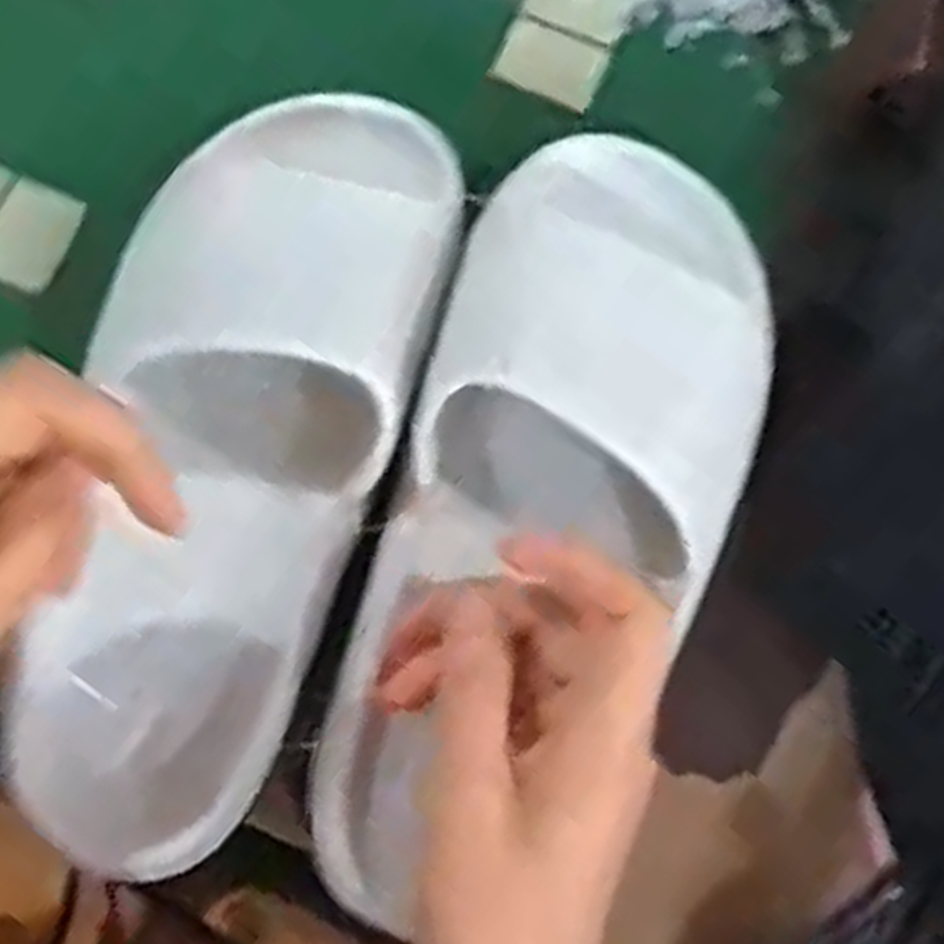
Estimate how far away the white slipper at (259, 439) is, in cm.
41.6
